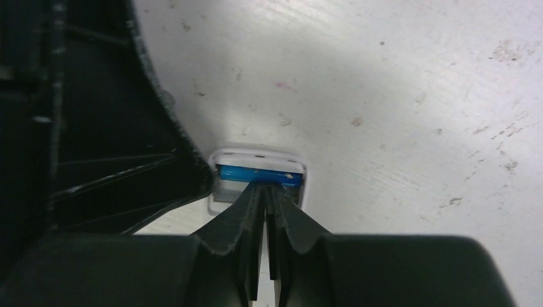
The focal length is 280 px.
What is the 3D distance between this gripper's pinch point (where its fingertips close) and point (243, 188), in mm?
13

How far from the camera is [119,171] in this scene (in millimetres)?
88

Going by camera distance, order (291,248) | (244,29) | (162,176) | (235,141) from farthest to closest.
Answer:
(235,141)
(244,29)
(162,176)
(291,248)

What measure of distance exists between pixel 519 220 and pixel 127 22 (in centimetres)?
21.9

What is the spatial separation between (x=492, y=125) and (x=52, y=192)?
0.185 meters

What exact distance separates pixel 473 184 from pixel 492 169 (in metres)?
0.012

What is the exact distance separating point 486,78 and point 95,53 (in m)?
0.164

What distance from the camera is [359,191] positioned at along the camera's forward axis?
0.522 feet

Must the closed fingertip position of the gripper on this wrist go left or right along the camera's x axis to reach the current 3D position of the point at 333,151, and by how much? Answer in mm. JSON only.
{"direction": "right", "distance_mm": 37}

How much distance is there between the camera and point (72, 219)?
80 millimetres

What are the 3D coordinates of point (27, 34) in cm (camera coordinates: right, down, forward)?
(-4.3, -2.1, 4.9)

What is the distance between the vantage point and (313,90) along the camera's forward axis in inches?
5.47

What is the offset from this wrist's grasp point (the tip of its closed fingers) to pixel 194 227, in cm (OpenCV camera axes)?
(-4.3, 2.8, 2.2)

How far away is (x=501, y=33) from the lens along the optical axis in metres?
0.127

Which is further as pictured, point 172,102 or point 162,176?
point 172,102

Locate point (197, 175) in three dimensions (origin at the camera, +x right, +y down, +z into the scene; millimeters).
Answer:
(-32, 10, 124)

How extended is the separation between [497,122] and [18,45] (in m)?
0.188

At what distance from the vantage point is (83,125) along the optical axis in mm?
74

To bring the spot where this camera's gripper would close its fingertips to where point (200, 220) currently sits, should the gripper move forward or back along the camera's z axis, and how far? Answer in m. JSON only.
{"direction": "forward", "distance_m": 0.020}

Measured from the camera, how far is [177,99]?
142mm

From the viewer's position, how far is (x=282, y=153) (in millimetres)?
152

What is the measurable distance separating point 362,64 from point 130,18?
0.104 metres

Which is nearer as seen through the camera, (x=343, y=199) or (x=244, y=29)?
(x=244, y=29)

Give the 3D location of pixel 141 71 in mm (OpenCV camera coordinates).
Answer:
(-35, -23, 77)

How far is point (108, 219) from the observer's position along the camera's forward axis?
92mm

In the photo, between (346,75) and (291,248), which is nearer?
(291,248)

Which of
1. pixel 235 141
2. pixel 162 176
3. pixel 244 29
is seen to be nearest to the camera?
pixel 162 176
